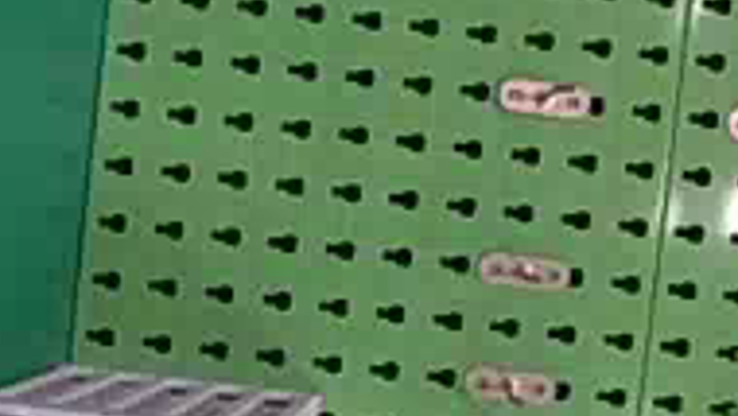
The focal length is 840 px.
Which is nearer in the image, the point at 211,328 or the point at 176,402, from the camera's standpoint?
the point at 176,402

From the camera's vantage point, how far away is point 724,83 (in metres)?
0.693

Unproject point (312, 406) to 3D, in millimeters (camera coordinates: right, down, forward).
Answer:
(-45, 166, 709)

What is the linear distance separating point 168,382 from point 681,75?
50.9 centimetres

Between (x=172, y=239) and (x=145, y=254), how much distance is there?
0.110ft

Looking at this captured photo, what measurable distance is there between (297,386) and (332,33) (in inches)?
12.12

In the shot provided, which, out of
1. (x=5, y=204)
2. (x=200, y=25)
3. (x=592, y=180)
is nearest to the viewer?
(x=5, y=204)

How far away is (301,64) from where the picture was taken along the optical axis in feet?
2.444

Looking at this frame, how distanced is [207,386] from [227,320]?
0.058 m

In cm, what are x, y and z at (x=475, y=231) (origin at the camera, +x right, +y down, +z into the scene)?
(9.4, 2.0, 72.2)

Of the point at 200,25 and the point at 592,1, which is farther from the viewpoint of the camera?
the point at 200,25

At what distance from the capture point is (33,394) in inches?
25.56

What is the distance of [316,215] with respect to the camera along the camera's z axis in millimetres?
742

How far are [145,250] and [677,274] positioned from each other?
1.518ft

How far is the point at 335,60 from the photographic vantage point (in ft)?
2.432

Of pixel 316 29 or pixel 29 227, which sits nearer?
pixel 29 227

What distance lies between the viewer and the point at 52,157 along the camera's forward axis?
2.338ft

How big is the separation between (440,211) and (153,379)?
0.927ft

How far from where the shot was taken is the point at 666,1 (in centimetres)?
72.6

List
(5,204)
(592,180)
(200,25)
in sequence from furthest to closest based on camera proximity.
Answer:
(200,25) > (592,180) > (5,204)

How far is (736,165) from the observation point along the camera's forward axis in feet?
2.265

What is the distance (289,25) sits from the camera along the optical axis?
2.454 ft

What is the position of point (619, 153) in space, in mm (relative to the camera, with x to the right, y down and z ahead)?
(217, -47, 705)
